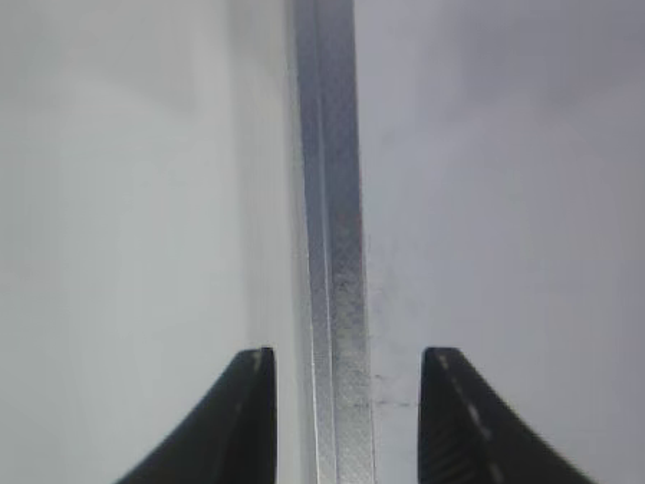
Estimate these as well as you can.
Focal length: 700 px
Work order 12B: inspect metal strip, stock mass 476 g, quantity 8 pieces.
### In this picture, how far from the camera is the grey frame rail at <333, 252>? Use a full sentence.
Looking through the camera, the grey frame rail at <333, 252> is about 0.199 m away.

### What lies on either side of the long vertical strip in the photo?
A pale, smooth surface lies on each side of the strip.

### Quick one: depth of the spot at pixel <335, 392>? Use a full sentence.
The camera's distance to the spot at pixel <335, 392> comes out to 0.201 m.

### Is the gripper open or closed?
The gripper is open.

### How much distance separates the camera from the spot at pixel <81, 109>? Use a full sentence.
Along the camera's viewing axis, the spot at pixel <81, 109> is 0.188 m out.

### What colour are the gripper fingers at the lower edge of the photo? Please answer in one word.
Black

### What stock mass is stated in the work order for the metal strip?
The stated stock mass is 476 g.

